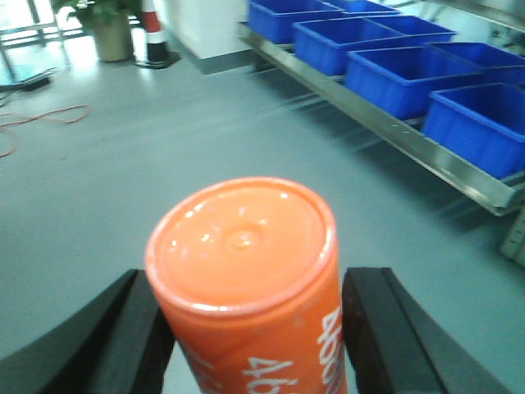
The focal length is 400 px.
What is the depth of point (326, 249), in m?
0.098
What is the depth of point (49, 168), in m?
1.873
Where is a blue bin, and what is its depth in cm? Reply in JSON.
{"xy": [477, 121], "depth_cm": 129.0}
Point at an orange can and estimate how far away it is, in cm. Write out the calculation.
Pixel: (243, 274)
Opposite edges: (155, 294), (338, 282)
Size in the image = √((338 − 155)² + (294 − 282)²) = 183 px
Physical size ≈ 4.6 cm
Distance = focal length × physical size ÷ size in the image = 400 × 4.6 ÷ 183 = 10.1 cm
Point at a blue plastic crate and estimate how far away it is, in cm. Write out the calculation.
Pixel: (323, 41)
Opposite edges: (296, 50), (402, 40)
Size in the image = √((402 − 296)² + (50 − 40)²) = 106 px
Physical size ≈ 49.1 cm
Distance = focal length × physical size ÷ size in the image = 400 × 49.1 ÷ 106 = 185.3 cm
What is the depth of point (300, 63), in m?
1.933
